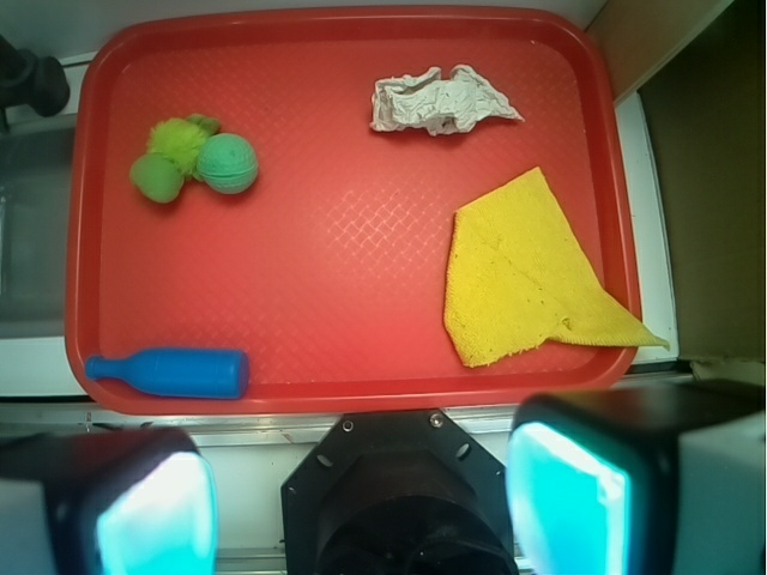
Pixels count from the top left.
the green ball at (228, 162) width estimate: 3.9 centimetres.
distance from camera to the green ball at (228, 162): 25.3 centimetres.
